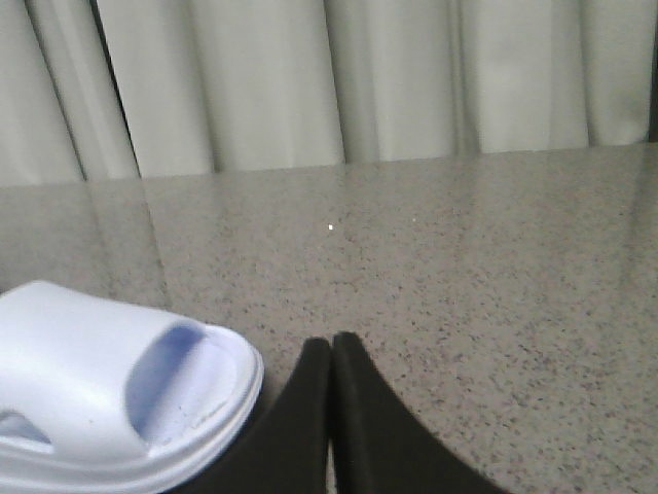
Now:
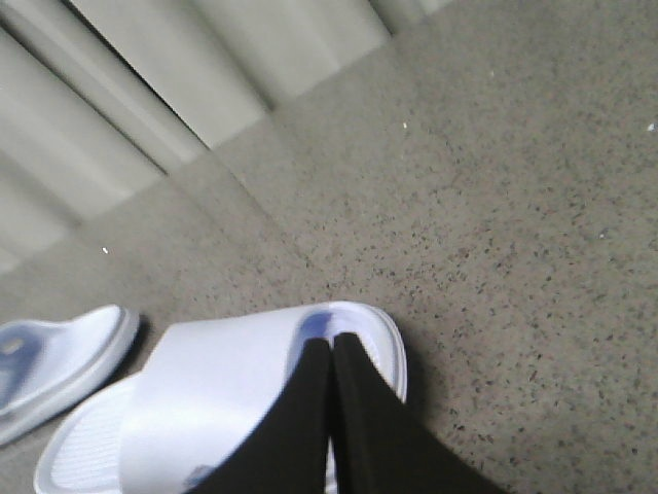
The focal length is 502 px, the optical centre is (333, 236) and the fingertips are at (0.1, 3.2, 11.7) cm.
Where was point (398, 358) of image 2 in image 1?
[248, 396]
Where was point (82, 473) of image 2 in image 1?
out of view
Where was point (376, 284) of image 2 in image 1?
[253, 334]
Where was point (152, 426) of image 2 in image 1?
out of view
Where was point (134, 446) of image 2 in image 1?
out of view
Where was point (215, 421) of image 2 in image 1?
[44, 375]
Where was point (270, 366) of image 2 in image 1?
[121, 353]
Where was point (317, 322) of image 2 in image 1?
[183, 340]
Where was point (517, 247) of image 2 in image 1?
[387, 345]
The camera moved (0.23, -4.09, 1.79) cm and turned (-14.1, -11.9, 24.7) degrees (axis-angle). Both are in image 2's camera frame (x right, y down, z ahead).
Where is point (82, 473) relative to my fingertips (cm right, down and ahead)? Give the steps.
Same point in image 1: out of view, so can't triangulate
Depth by eye ≈ 28.0 cm
Right of the camera ≈ -13.8 cm
Down from the camera ≈ 13.1 cm
From the fingertips = (right, down, depth) - fingertips = (-13.8, 13.1, 28.0) - (0.1, 3.2, 11.7) = (-13.9, 9.9, 16.3) cm
If I closed now, would that point be between the fingertips? no
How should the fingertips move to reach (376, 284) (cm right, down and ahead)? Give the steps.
Same point in image 1: (253, 334)
Lens distortion: small
Without the rotation = (253, 334) rotated by (14.1, 11.9, -24.7) degrees = (377, 214)
Shift in y = 214 - 284 = -70 px
Pixels from centre = 214 - 236 = -22 px
Depth = (focal length * move down - pixels from centre * move ahead) / shift = (502 * (-4.09) - (-22) * 1.79) / (-70) = (-2053.18 - (-39.38)) / (-70) = -2013.8 / (-70) = 28.8 cm
Right of the camera = (x - centre x) * depth / focal length = (376 - 333) * 28.8 / 502 = 2.5 cm
Down from the camera = (y - centre y) * depth / focal length = (284 - 236) * 28.8 / 502 = 2.8 cm
From the fingertips = (right, down, depth) - fingertips = (2.5, 2.8, 28.8) - (0.1, 3.2, 11.7) = (2.4, -0.4, 17.1) cm
If I closed now, would that point be between the fingertips? no
